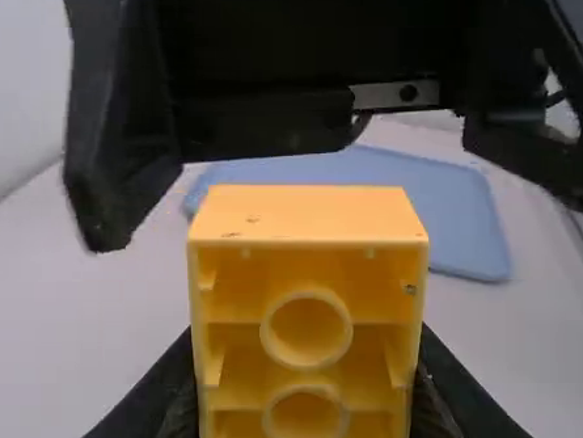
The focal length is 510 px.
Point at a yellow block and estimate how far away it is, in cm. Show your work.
Position in the image: (309, 214)
Opposite edges: (191, 326), (422, 326)
Size in pixels = 422 - 191 = 231 px
Actual size ≈ 3.3 cm
Depth = focal length * actual size / size in pixels = 510 * 3.3 / 231 = 7.3 cm
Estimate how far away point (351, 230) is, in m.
0.075
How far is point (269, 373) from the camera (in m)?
0.076
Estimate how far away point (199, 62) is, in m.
0.141
